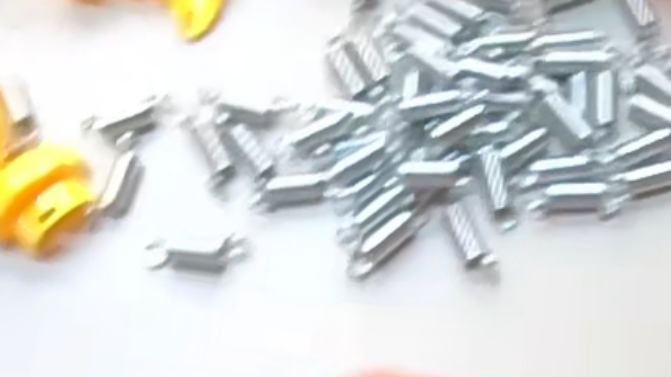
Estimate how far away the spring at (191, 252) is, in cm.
27.3
